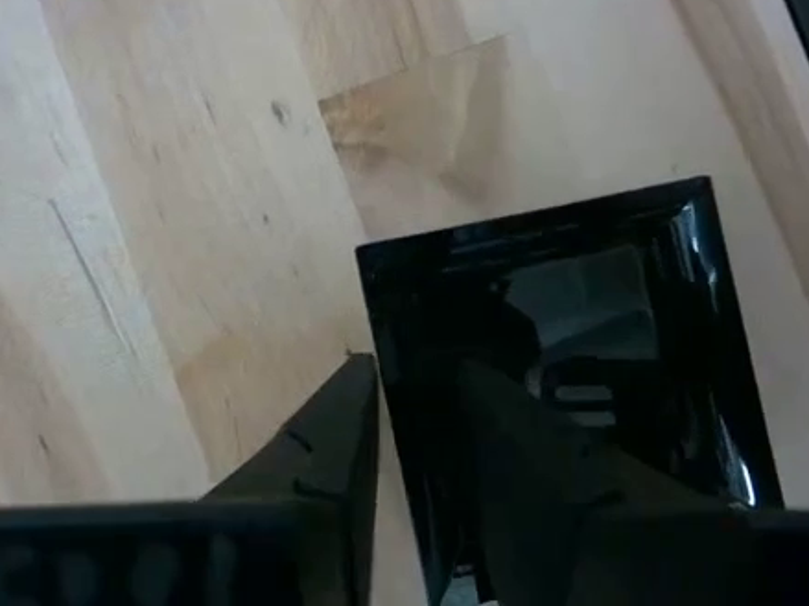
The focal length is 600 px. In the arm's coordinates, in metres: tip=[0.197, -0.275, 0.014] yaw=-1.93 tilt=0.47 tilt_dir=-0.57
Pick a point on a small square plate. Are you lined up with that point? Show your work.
Small square plate: pixel (588, 350)
Where the gripper would land: (425, 383)
Gap right in the picture: about 0.025 m
Gap up in the picture: about 0.006 m
Picture right, in the arm's axes = (cos(yaw), sin(yaw)) = (cos(-1.93), sin(-1.93)) = (-0.352, -0.936)
Picture up, in the arm's axes = (-sin(yaw), cos(yaw)) = (0.936, -0.352)
Move = gap right * picture right + gap up * picture up = 0.025 * (-0.352, -0.936) + 0.006 * (0.936, -0.352) = (-0.003, -0.026) m
New position = tip + move = (0.197, -0.275) + (-0.003, -0.026) = (0.194, -0.301) m
Length of the move = sqrt((-0.003)^2 + (-0.026)^2) = 0.026 m
Lined up (within 0.02 m)? 0.026 >= 0.02, so no
